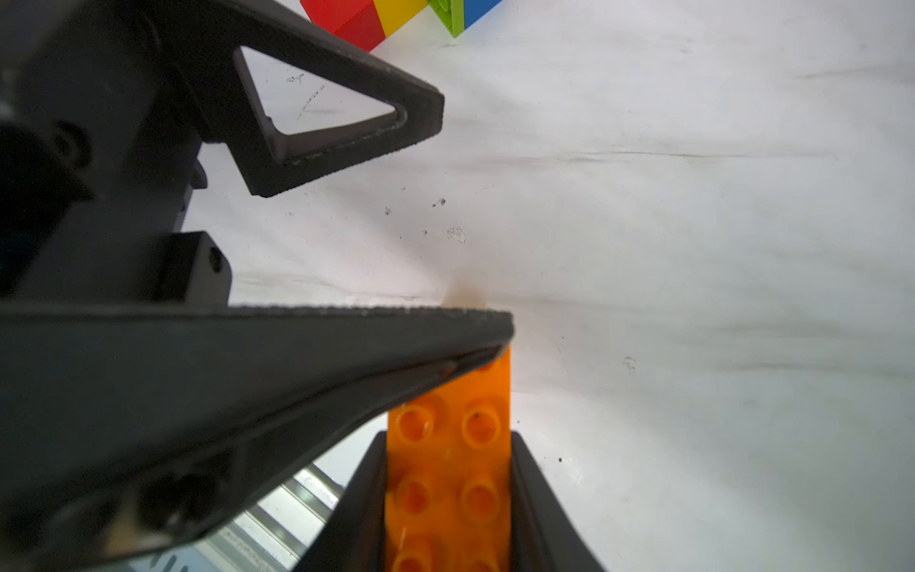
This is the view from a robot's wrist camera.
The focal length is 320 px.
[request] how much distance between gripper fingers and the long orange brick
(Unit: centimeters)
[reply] 2.0 cm
